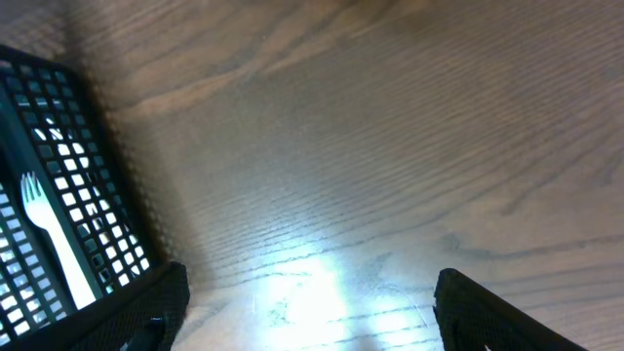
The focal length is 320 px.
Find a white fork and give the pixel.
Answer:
(66, 253)

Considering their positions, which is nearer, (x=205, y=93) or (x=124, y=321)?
(x=124, y=321)

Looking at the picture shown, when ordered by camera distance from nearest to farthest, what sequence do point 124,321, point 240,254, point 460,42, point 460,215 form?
point 124,321, point 460,42, point 460,215, point 240,254

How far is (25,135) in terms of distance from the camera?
20.1cm

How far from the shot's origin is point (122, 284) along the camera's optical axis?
0.800 feet

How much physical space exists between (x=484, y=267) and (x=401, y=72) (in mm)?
179

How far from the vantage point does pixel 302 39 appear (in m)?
0.254

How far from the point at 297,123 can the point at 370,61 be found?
0.076m

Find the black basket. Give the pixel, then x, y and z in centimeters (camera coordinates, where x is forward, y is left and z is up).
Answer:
(58, 146), at (22.9, 18.2, 2.0)

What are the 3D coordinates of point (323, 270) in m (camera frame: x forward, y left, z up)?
(0.286, -0.013, -0.087)

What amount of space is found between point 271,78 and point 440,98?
13.7cm

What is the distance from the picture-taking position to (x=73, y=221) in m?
0.214

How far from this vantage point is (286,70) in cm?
26.0

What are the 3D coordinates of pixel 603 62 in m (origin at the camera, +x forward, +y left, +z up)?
(0.234, -0.219, 0.083)

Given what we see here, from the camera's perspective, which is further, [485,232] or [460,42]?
[485,232]

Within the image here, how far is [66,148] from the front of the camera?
0.771ft

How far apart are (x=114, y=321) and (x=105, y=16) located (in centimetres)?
29.6

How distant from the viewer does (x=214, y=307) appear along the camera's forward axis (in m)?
0.305

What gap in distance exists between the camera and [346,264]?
28.3 cm
